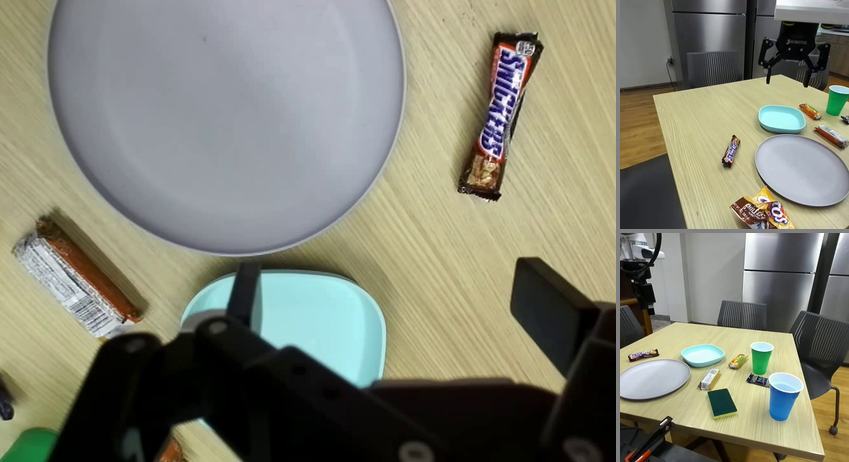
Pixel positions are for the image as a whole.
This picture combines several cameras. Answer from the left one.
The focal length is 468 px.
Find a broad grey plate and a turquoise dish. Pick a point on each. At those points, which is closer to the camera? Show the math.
Broad grey plate: pixel (243, 128), depth ≈ 37.3 cm
Turquoise dish: pixel (327, 321), depth ≈ 44.7 cm
Depths: 37.3 < 44.7
Closer to the camera: broad grey plate
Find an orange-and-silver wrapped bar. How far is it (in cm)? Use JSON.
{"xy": [77, 280], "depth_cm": 39.2}
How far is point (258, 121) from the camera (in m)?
0.372
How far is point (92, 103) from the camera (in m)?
0.358
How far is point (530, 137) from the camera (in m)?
0.391
